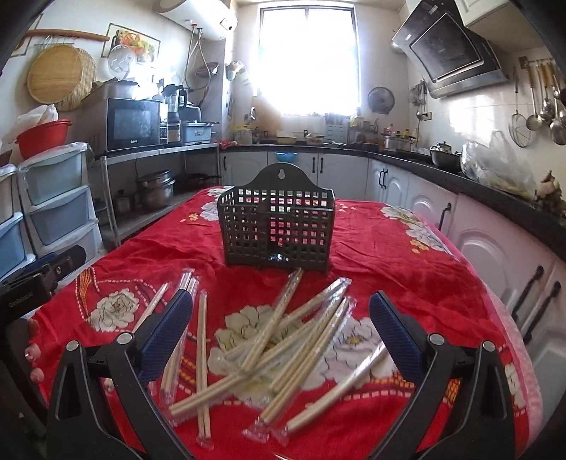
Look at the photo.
Straight-line distance, the spot at column 222, row 145 to the dark grey plastic utensil basket located at column 278, row 230: 161.4 cm.
The range from the camera to the dark grey plastic utensil basket located at column 278, row 230 is 33.0 cm.
Of the two, the red flowered tablecloth located at column 407, row 262 and the spot at column 368, row 359, the one nearest the camera is the spot at column 368, row 359.
The image puts the spot at column 435, row 141 at a depth of 130.8 cm.
The image puts the spot at column 162, row 377 at a depth of 15.5 cm.
The depth of the spot at column 222, row 145 is 168.5 cm.
Comparing the spot at column 275, row 391 with the spot at column 281, row 128, the nearer to the camera is the spot at column 275, row 391.
